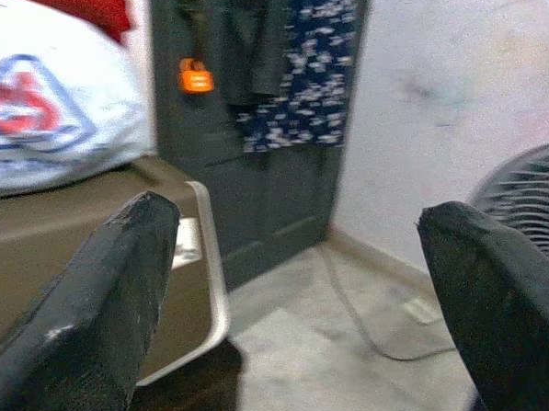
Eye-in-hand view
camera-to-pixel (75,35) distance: 18.0 in.
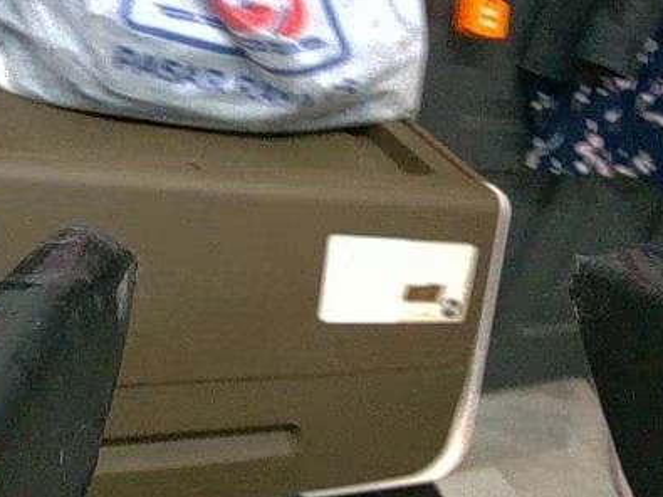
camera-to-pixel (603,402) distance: 3.8 in.
